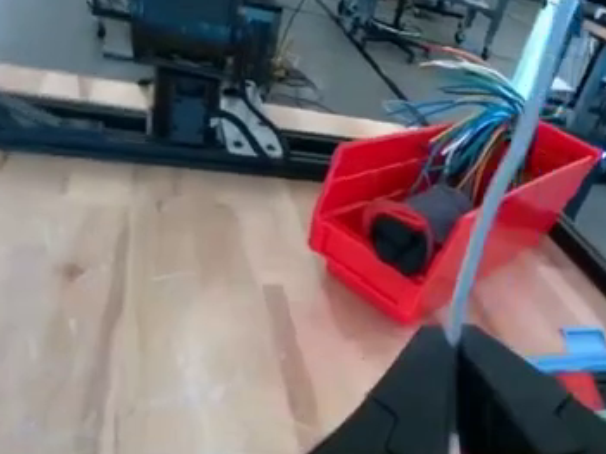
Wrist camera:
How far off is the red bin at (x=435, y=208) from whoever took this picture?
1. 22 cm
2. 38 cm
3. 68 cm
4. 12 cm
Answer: 2
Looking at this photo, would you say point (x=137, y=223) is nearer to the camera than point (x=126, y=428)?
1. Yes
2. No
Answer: 2
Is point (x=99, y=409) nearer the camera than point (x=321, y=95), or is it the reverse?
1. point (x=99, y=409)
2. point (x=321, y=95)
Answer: 1
